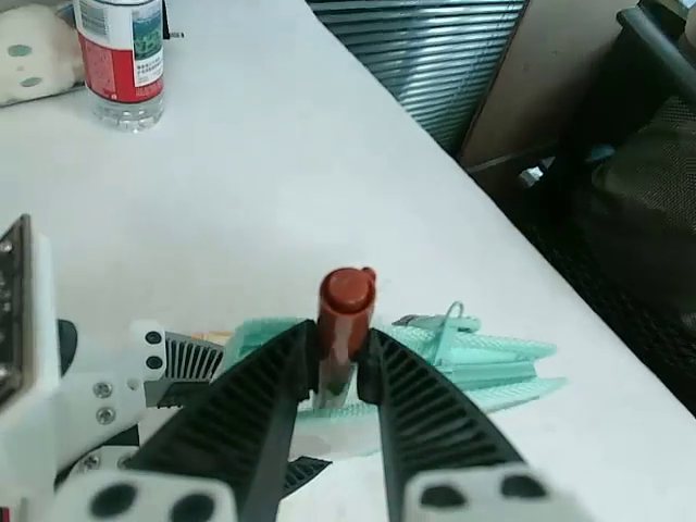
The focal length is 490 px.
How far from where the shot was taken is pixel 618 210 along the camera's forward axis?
62.4cm

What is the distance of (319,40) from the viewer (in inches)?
23.78

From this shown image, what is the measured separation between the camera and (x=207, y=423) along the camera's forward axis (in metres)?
0.096

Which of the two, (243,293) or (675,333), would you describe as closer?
(243,293)

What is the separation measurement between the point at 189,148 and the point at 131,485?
422mm

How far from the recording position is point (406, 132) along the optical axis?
0.564 metres

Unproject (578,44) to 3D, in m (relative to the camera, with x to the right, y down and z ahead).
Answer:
(0.525, -0.465, 1.102)

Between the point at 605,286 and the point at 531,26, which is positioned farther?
the point at 531,26

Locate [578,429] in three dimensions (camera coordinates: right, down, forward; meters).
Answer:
(0.195, 0.145, 0.410)

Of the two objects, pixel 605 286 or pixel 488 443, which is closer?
pixel 488 443

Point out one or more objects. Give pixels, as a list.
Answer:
- red-brown marker (346, 297)
- water bottle (121, 56)
- pouch (479, 357)
- soft toy (27, 49)

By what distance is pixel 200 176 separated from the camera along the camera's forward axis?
0.448 m

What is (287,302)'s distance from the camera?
15.76 inches

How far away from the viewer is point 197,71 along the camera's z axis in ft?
1.701

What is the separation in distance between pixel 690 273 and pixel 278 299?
0.460m

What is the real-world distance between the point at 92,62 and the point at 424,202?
1.046 ft

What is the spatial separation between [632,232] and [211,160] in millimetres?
500

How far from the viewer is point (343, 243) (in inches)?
17.81
